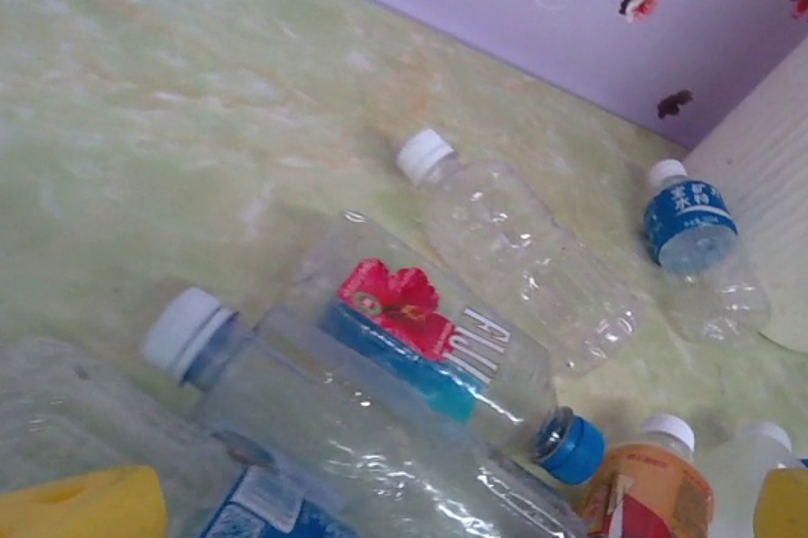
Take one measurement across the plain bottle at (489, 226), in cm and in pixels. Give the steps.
Real size ~ 16.1 cm
Endpoints: (409, 142), (611, 354)
Size in the image = sqrt((611 - 409)**2 + (354 - 142)**2) = 293 px
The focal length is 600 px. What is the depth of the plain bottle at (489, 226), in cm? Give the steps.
Depth = focal length * real size / size in the image = 600 * 16.1 / 293 = 33.0 cm
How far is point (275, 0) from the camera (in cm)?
41.3
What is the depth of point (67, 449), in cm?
15.0
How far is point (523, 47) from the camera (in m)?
0.58
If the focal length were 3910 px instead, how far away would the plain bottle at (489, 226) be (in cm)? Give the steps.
Depth = focal length * real size / size in the image = 3910 * 16.1 / 293 = 214.8 cm
